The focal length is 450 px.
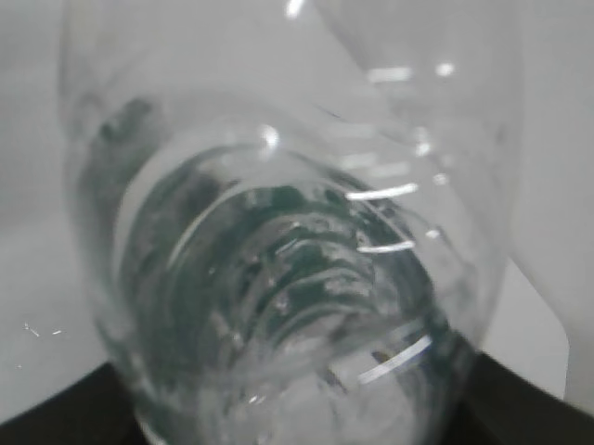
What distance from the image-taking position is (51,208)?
235 mm

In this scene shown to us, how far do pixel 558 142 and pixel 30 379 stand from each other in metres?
0.493

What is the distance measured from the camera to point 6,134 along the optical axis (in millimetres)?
235

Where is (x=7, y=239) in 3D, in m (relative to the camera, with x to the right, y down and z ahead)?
(-0.137, 0.016, 0.216)

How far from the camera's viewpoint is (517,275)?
20.75 inches

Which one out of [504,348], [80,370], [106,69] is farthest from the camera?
[504,348]

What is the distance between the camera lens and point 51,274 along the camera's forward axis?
220mm

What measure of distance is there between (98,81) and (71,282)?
0.130 m

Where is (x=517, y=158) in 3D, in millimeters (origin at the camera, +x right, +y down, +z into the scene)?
(234, -50, 492)

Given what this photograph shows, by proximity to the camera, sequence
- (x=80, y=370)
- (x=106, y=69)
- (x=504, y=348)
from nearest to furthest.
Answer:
(x=80, y=370) → (x=106, y=69) → (x=504, y=348)

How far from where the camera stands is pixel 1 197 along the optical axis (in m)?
0.222

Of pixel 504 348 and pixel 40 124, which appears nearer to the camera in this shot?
pixel 40 124

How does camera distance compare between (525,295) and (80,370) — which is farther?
(525,295)

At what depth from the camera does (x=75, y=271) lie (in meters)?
0.228

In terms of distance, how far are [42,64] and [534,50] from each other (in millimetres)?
427

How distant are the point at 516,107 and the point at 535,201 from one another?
0.370 ft

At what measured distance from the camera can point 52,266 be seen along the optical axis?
222 mm

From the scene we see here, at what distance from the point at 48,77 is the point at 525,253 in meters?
0.514

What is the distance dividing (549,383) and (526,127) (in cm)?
26.4

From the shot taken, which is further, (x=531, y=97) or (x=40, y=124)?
(x=531, y=97)

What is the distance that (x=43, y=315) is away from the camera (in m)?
0.210

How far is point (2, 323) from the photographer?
0.652ft

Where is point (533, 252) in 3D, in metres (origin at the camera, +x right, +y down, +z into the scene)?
(0.274, 0.055, 0.537)
